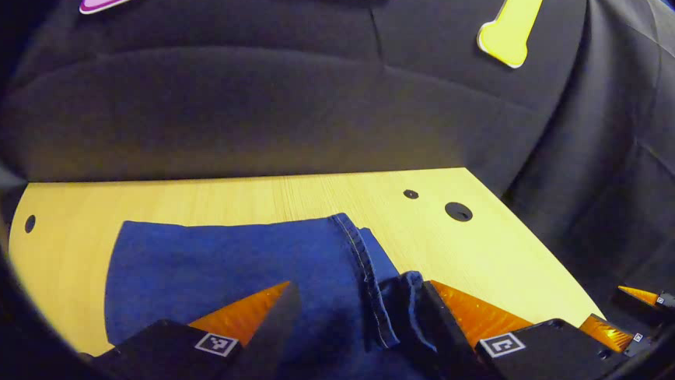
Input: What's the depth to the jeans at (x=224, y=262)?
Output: 233 mm
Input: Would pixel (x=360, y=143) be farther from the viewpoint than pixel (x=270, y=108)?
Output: yep
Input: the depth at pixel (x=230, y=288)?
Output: 209 mm
